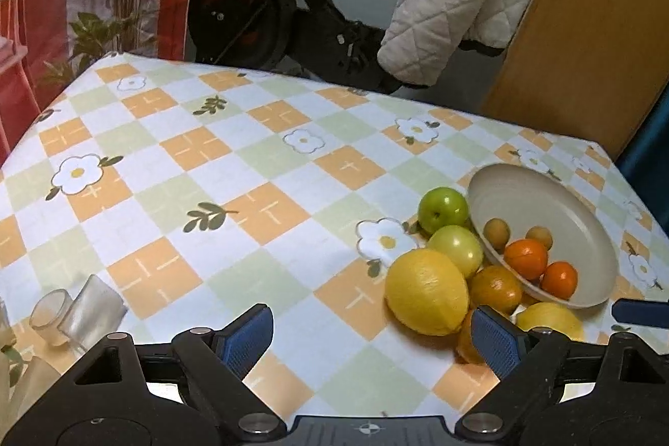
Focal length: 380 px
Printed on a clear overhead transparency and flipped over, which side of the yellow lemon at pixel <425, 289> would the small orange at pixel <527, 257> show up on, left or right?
Left.
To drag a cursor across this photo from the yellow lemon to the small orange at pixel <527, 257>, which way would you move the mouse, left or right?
Right.
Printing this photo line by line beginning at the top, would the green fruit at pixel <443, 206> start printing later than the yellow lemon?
No.
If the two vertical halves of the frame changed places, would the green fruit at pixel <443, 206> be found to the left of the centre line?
Yes.
